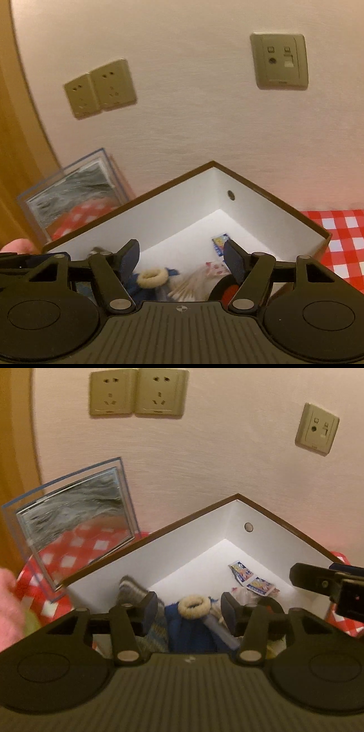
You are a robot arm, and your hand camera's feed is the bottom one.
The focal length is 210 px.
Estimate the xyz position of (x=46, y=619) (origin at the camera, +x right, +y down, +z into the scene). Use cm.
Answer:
(-22.0, 11.3, 27.3)

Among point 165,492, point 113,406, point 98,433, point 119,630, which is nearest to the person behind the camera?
point 119,630

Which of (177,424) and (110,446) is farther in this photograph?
(110,446)

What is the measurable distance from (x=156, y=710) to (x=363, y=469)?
54.8cm

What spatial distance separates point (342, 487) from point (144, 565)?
45.4cm

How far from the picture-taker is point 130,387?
0.853ft

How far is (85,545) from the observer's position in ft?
1.061

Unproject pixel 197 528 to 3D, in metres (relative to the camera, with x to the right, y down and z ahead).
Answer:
(0.026, -0.036, 0.347)

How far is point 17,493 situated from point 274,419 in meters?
0.495

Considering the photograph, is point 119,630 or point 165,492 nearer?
point 119,630

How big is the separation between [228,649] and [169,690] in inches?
9.11

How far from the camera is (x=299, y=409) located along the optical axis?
0.266 m

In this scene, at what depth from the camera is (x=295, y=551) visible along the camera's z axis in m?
0.340

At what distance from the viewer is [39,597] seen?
0.298m

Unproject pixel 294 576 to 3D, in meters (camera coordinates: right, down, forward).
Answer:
(0.085, 0.021, 0.142)

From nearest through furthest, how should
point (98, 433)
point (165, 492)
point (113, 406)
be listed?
point (113, 406) < point (98, 433) < point (165, 492)

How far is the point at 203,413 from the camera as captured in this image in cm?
29.6

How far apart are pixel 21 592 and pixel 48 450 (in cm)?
28.4

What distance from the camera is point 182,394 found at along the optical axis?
27.2 cm

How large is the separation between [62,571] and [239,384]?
1.381 feet

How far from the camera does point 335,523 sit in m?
0.424

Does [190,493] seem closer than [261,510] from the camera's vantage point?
No

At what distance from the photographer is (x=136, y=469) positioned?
37.0 centimetres
